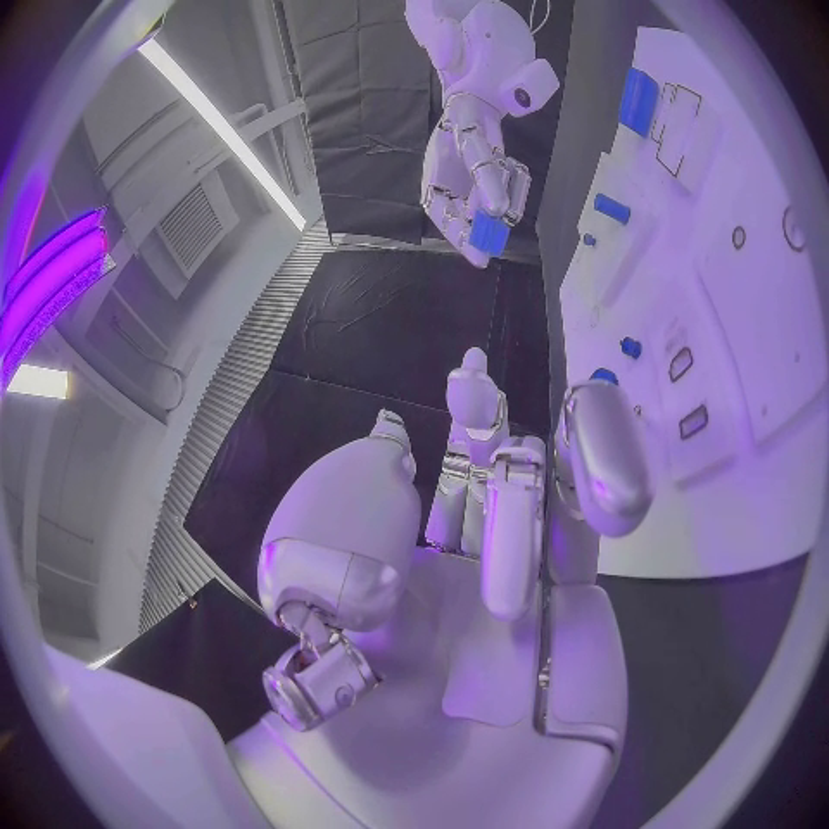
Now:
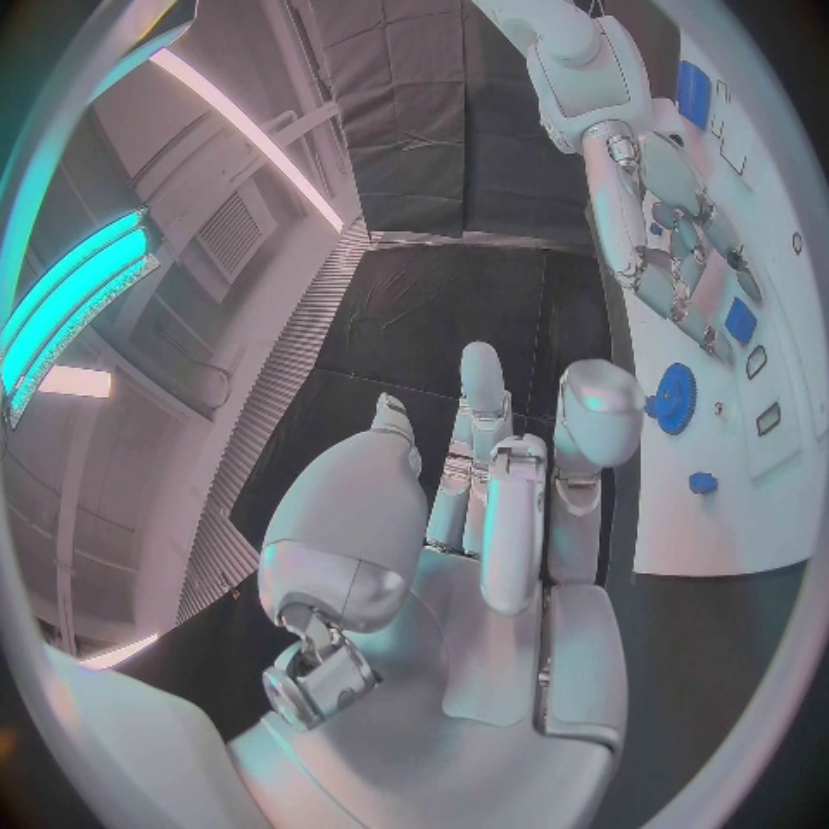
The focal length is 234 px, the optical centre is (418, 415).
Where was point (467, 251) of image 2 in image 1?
[425, 257]
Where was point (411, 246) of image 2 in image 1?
[371, 249]
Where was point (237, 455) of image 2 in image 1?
[191, 460]
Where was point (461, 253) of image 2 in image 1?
[419, 259]
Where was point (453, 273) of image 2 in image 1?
[409, 279]
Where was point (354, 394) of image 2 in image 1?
[308, 397]
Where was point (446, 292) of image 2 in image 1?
[402, 297]
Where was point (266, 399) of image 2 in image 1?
[220, 402]
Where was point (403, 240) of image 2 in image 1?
[362, 244]
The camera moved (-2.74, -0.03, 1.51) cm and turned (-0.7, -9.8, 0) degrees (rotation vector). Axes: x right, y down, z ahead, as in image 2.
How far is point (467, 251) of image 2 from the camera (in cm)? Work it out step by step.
Same point in image 1: (425, 257)
Lens distortion: too large to triangulate
Depth ≈ 109.8 cm
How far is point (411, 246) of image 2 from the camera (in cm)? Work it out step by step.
Same point in image 1: (371, 249)
Lens distortion: too large to triangulate
Depth ≈ 124.1 cm
